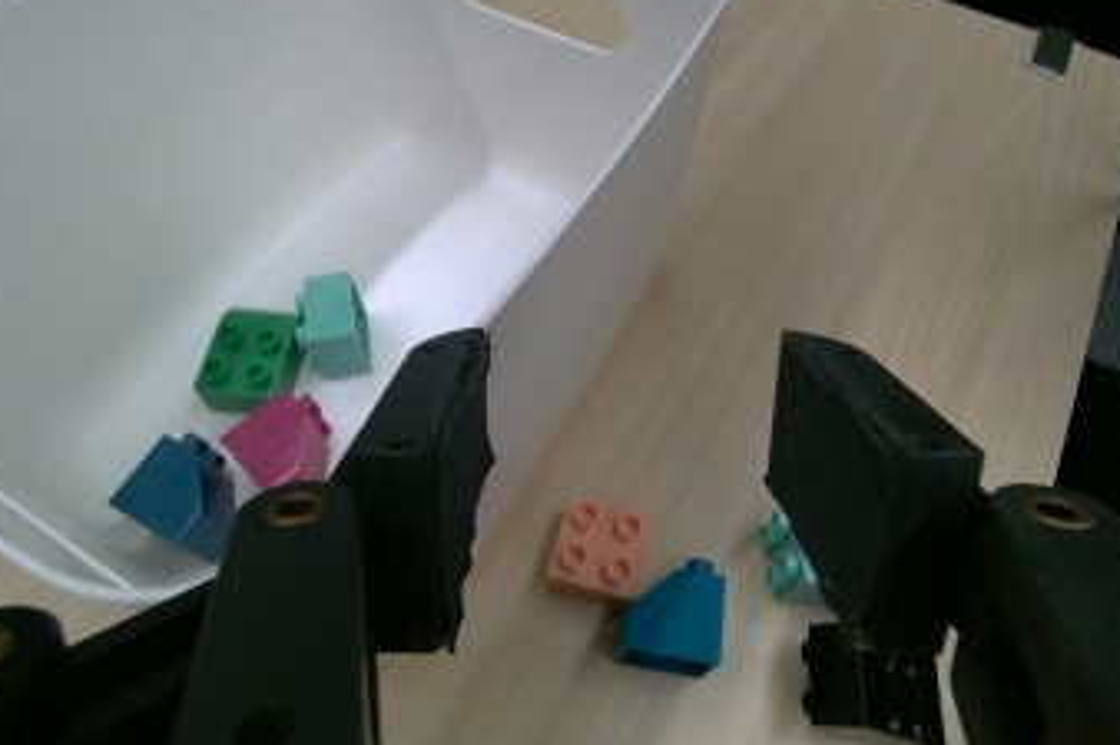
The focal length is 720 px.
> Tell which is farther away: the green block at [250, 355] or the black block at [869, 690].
green block
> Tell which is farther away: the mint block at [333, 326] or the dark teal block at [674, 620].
mint block
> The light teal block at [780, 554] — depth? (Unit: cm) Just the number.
25.9
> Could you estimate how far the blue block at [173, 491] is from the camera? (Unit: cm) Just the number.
24.1
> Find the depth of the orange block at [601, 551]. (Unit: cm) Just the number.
25.5
